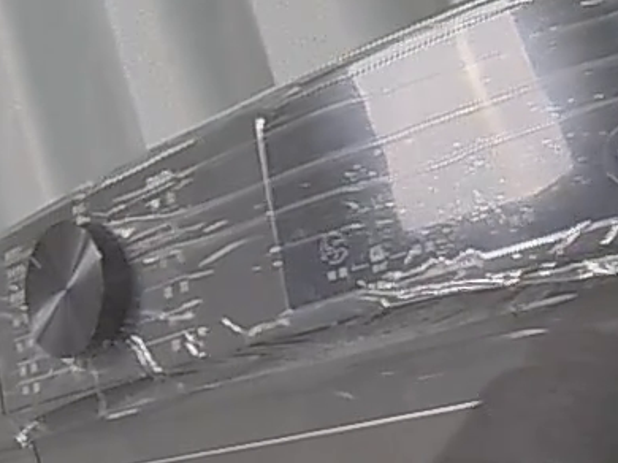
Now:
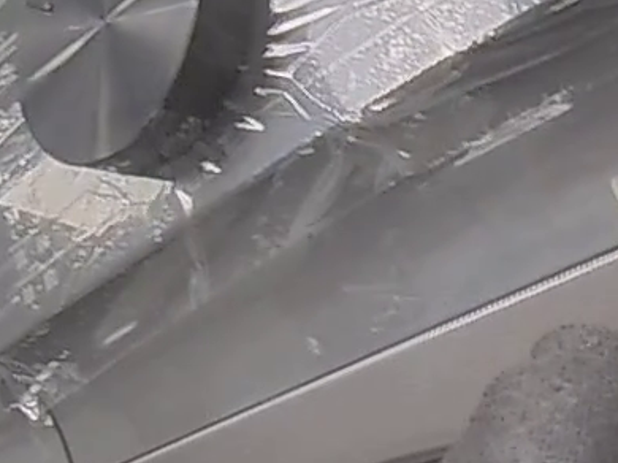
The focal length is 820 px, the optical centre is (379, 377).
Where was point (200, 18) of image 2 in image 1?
[107, 296]
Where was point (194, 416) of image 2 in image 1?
[100, 462]
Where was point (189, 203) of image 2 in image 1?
[100, 377]
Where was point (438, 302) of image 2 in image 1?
[197, 444]
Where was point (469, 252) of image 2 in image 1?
[208, 429]
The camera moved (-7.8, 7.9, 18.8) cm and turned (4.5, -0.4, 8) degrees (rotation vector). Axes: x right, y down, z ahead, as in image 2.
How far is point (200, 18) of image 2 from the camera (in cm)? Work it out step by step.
Same point in image 1: (107, 296)
Lens distortion: too large to triangulate
Estimated depth ≈ 14.0 cm
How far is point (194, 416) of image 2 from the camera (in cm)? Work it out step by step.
Same point in image 1: (100, 462)
Lens distortion: too large to triangulate
Estimated depth ≈ 18.4 cm
